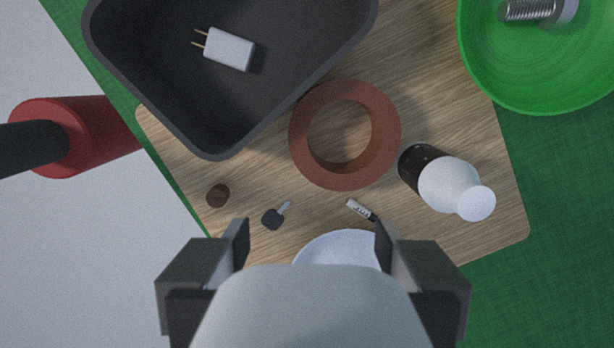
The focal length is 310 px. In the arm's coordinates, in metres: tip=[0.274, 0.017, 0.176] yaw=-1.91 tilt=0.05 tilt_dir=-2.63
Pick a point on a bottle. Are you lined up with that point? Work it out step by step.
Bottle: pixel (444, 181)
Spot straight below the gripper: (306, 157)
Offset right in the picture ≈ 0.116 m
Offset up in the picture ≈ -0.006 m
Picture right, in the arm's axes = (cos(yaw), sin(yaw)) = (cos(-1.91), sin(-1.91)) = (-0.333, -0.943)
Picture up, in the arm's axes = (-sin(yaw), cos(yaw)) = (0.943, -0.333)
Move = offset right × picture right + offset up × picture up = 0.116 × (-0.333, -0.943) + (-0.006) × (0.943, -0.333) = (-0.044, -0.107) m
Target = tip + move = (0.274, 0.017) + (-0.044, -0.107) = (0.230, -0.090) m
Length of the move = √((-0.044)² + (-0.107)²) = 0.116 m
Lined up (within 0.02 m)? 0.116 ≥ 0.02, so no
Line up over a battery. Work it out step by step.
Battery: pixel (360, 209)
Spot straight below the gripper: (306, 157)
Offset right in the picture ≈ 0.067 m
Offset up in the picture ≈ -0.074 m
Picture right, in the arm's axes = (cos(yaw), sin(yaw)) = (cos(-1.91), sin(-1.91)) = (-0.333, -0.943)
Picture up, in the arm's axes = (-sin(yaw), cos(yaw)) = (0.943, -0.333)
Move = offset right × picture right + offset up × picture up = 0.067 × (-0.333, -0.943) + (-0.074) × (0.943, -0.333) = (-0.092, -0.039) m
Target = tip + move = (0.274, 0.017) + (-0.092, -0.039) = (0.182, -0.022) m
Length of the move = √((-0.092)² + (-0.039)²) = 0.100 m
Lined up already (within 0.02 m)? 0.100 ≥ 0.02, so no
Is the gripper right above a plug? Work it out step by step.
Plug: pixel (228, 49)
Spot straight below the gripper: (306, 157)
Offset right in the picture ≈ -0.080 m
Offset up in the picture ≈ 0.106 m
Picture right, in the arm's axes = (cos(yaw), sin(yaw)) = (cos(-1.91), sin(-1.91)) = (-0.333, -0.943)
Picture up, in the arm's axes = (-sin(yaw), cos(yaw)) = (0.943, -0.333)
Move = offset right × picture right + offset up × picture up = -0.080 × (-0.333, -0.943) + 0.106 × (0.943, -0.333) = (0.127, 0.040) m
Target = tip + move = (0.274, 0.017) + (0.127, 0.040) = (0.401, 0.057) m
Length of the move = √(0.127² + 0.040²) = 0.133 m
Lined up (within 0.02 m)? 0.133 ≥ 0.02, so no
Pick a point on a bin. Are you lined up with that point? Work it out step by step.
Bin: pixel (211, 87)
Spot straight below the gripper: (306, 157)
Offset right in the picture ≈ -0.104 m
Offset up in the picture ≈ 0.068 m
Picture right, in the arm's axes = (cos(yaw), sin(yaw)) = (cos(-1.91), sin(-1.91)) = (-0.333, -0.943)
Picture up, in the arm's axes = (-sin(yaw), cos(yaw)) = (0.943, -0.333)
Move = offset right × picture right + offset up × picture up = -0.104 × (-0.333, -0.943) + 0.068 × (0.943, -0.333) = (0.099, 0.075) m
Target = tip + move = (0.274, 0.017) + (0.099, 0.075) = (0.373, 0.092) m
Length of the move = √(0.099² + 0.075²) = 0.124 m
Lined up (within 0.02 m)? 0.124 ≥ 0.02, so no
